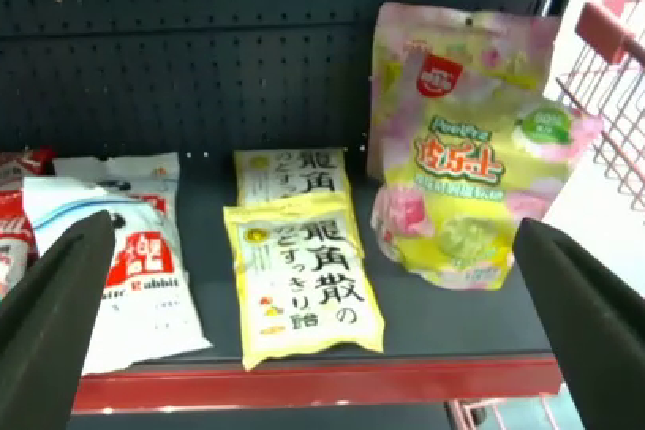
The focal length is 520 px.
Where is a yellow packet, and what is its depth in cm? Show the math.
Pixel: (305, 294)
Opposite edges: (237, 287), (362, 270)
Span in pixels = √((362 − 237)² + (287 − 270)²) = 126 px
Actual span ≈ 11.5 cm
Depth = focal length × actual span ÷ span in pixels = 520 × 11.5 ÷ 126 = 47.5 cm
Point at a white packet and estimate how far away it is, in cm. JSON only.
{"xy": [147, 328], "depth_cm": 42.2}
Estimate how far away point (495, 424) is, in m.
0.768
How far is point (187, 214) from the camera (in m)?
0.549
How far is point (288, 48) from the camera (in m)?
0.520
